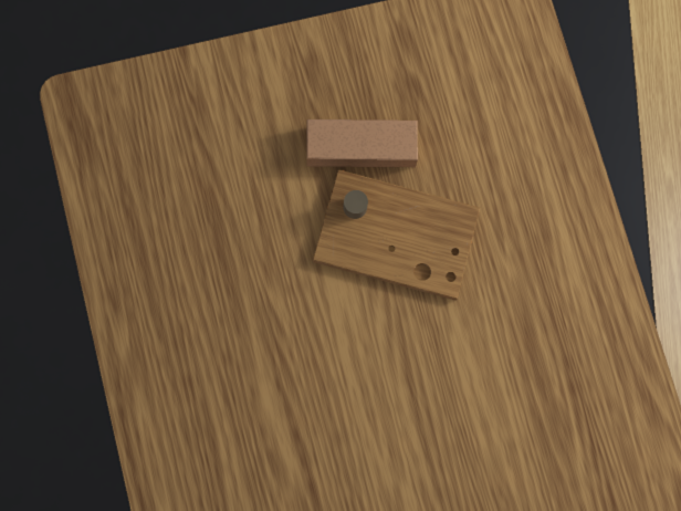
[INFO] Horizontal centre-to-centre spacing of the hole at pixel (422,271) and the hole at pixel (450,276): 23 mm
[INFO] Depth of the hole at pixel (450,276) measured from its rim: 4 mm
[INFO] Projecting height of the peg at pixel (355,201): 18 mm
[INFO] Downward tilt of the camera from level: 78°
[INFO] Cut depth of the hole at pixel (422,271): 5 mm
